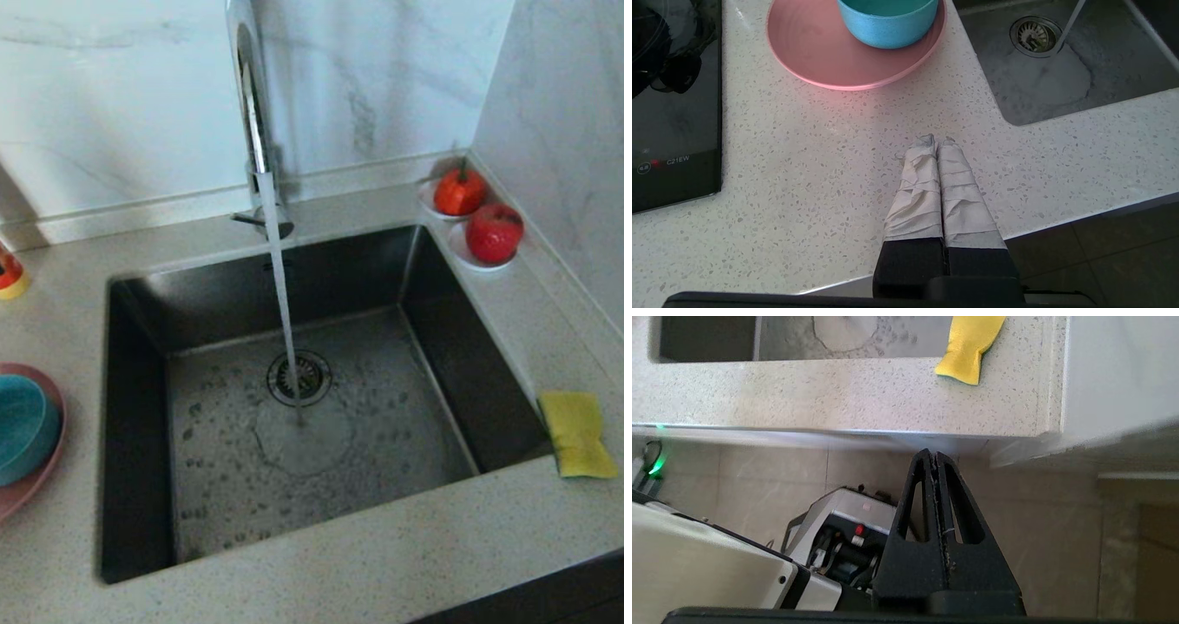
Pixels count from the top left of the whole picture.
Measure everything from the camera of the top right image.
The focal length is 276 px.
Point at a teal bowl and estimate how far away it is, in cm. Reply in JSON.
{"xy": [888, 21], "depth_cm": 26.6}
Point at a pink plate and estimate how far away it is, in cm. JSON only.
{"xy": [824, 56], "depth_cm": 31.4}
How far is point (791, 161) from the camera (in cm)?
28.0
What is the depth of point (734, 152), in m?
0.286
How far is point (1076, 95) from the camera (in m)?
0.296
